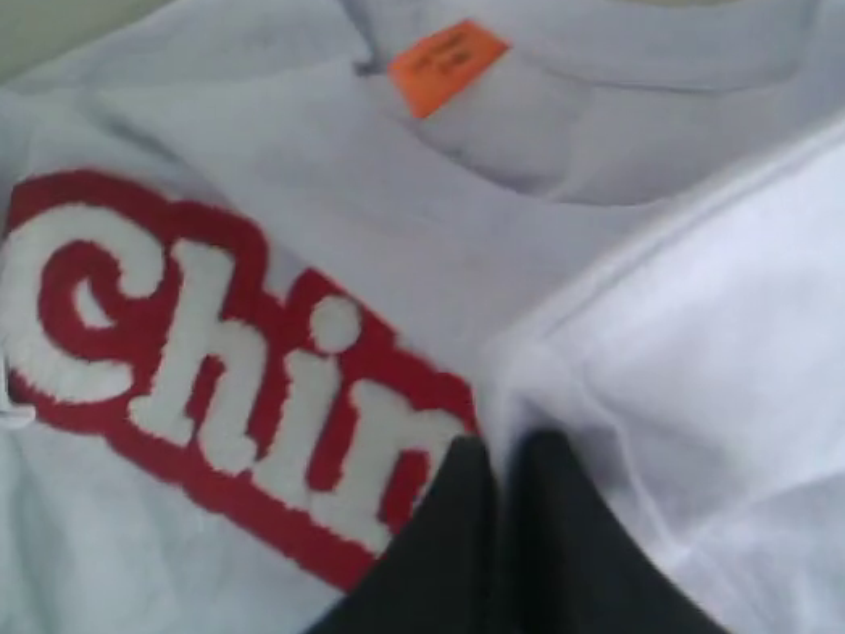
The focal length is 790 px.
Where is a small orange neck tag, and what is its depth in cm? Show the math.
Position in the image: (445, 60)
Edge pixels: (402, 94), (487, 30)
Size in pixels = √((487 − 402)² + (94 − 30)²) = 106 px
True size ≈ 3.2 cm
Distance from the camera = focal length × true size ÷ size in pixels = 790 × 3.2 ÷ 106 = 23.8 cm
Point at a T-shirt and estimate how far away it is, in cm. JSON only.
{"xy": [486, 275], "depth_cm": 21.1}
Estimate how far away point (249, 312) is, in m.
0.247
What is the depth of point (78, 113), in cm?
26.9
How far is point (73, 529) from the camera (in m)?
0.254
